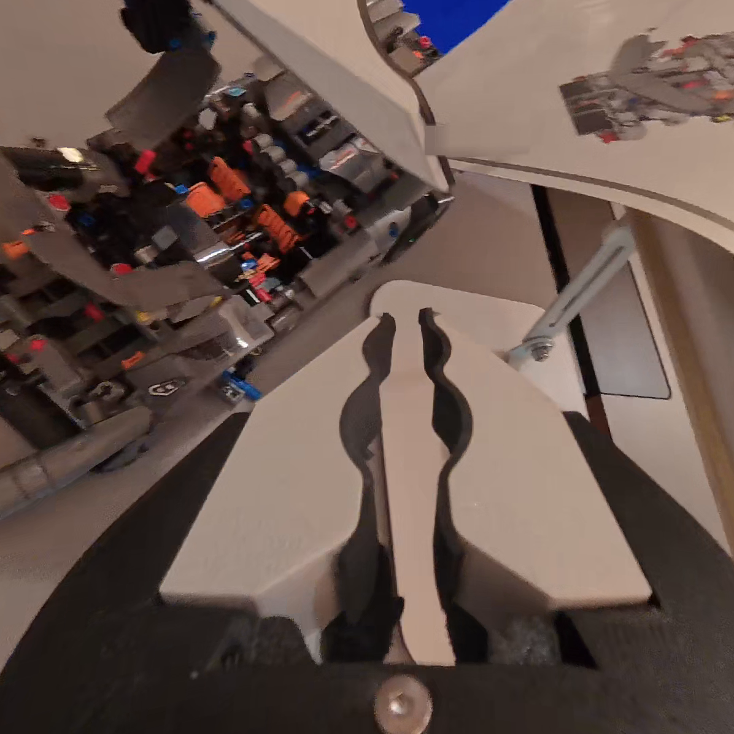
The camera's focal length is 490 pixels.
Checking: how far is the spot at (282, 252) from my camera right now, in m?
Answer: 0.263
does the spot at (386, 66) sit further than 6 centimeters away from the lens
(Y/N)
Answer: Y
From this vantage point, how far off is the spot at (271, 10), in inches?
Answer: 3.8
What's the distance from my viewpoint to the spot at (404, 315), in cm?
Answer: 31.2
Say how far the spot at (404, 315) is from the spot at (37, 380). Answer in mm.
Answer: 195
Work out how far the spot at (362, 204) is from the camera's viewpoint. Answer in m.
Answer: 0.271
